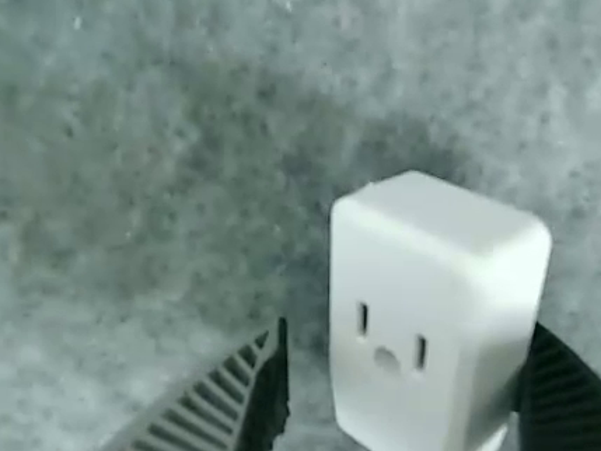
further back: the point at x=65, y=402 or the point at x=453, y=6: The point at x=65, y=402.
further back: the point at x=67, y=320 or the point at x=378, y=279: The point at x=67, y=320.
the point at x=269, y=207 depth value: 10.8 cm.
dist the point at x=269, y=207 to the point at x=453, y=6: 4.3 cm.
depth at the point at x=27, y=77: 10.0 cm.
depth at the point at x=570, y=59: 9.7 cm.
